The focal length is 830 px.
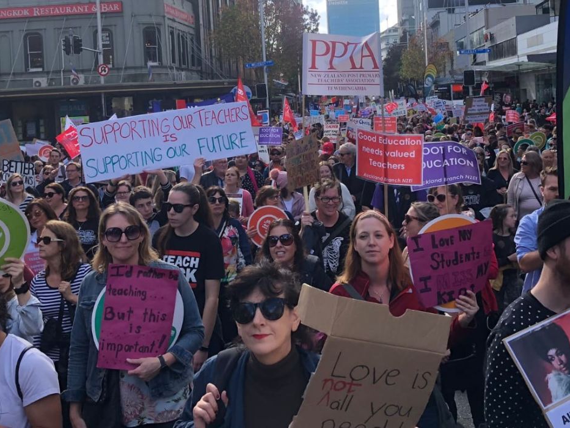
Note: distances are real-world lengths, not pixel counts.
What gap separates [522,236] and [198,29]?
5323cm

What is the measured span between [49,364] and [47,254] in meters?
1.86

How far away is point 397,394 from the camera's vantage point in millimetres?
2685

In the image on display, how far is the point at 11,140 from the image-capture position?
589 inches

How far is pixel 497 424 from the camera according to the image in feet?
9.82

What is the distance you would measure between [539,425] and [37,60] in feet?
161

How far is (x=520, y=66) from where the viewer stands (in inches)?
2032

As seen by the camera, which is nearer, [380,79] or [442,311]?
[442,311]

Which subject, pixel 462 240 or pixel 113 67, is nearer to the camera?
pixel 462 240

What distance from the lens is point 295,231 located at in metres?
5.72

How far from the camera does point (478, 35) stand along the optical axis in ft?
260

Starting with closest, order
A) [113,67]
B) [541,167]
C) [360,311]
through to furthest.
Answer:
1. [360,311]
2. [541,167]
3. [113,67]

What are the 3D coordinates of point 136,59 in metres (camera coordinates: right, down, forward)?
(-8.44, -8.78, 47.47)

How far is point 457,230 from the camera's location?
474cm

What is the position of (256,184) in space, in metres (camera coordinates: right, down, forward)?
(-0.40, -0.43, 11.99)

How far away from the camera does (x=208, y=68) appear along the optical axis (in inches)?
2303

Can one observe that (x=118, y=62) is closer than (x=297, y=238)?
No

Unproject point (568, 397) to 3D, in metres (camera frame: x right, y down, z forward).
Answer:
(0.96, 0.62, 2.82)

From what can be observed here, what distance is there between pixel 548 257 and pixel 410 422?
34.2 inches

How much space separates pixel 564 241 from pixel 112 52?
46966 mm

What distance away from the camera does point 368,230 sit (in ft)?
15.3

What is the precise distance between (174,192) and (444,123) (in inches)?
1024

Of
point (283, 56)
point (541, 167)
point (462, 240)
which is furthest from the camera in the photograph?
point (283, 56)
